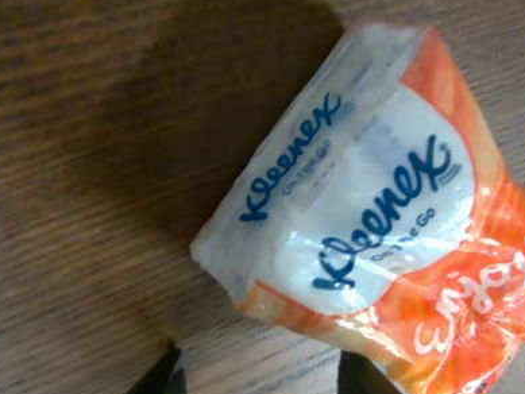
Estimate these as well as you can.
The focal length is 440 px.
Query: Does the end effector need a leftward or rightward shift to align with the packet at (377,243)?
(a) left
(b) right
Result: (b)
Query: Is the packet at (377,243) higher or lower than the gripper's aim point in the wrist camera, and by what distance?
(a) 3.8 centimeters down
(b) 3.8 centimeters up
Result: (b)
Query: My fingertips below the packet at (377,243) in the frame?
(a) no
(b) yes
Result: (b)
